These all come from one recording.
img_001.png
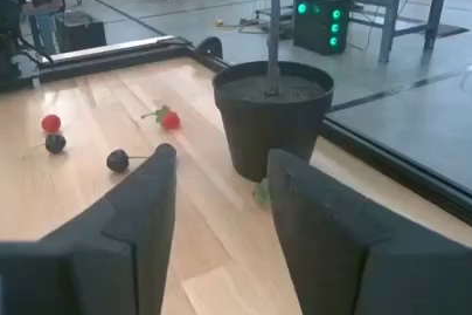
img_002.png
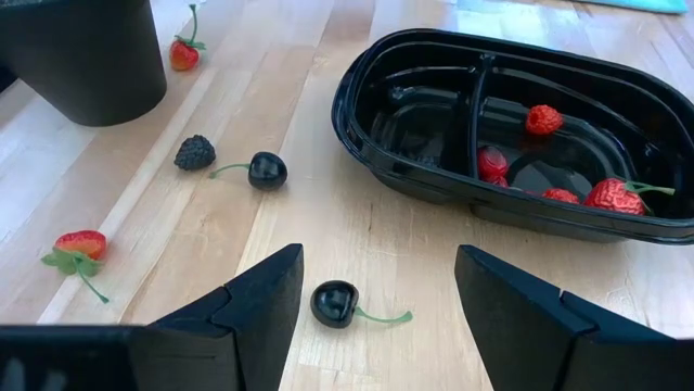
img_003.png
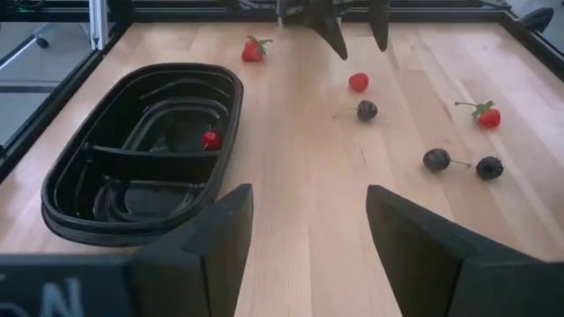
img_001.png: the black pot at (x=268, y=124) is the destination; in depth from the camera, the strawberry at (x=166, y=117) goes closer
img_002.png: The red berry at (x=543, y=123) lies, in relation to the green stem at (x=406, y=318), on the right side of it in the image.
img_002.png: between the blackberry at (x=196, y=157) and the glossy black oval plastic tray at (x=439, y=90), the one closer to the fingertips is the blackberry.
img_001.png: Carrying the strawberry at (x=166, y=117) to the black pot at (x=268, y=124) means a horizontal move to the right in the frame.
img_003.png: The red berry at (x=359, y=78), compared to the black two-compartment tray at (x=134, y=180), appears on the right side in the image.
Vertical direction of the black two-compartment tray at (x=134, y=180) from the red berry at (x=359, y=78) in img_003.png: down
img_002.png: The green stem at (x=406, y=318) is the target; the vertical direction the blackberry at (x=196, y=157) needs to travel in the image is down.
